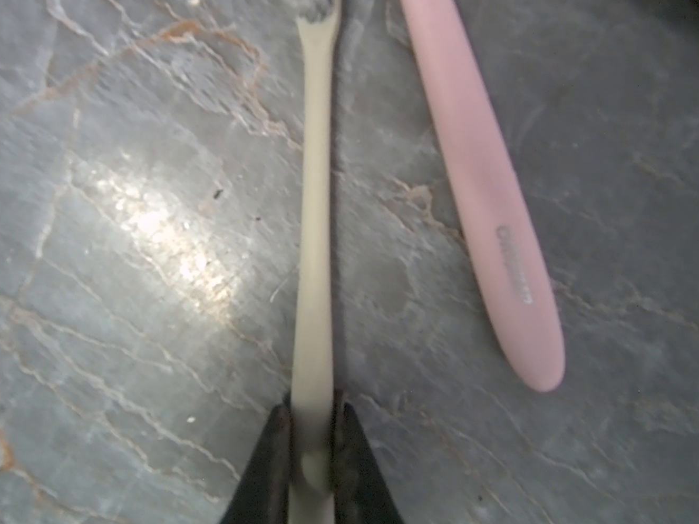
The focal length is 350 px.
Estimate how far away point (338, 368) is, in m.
0.095
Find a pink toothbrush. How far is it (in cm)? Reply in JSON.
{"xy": [510, 269], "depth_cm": 8.1}
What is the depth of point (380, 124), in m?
0.086
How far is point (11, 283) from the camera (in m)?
0.095
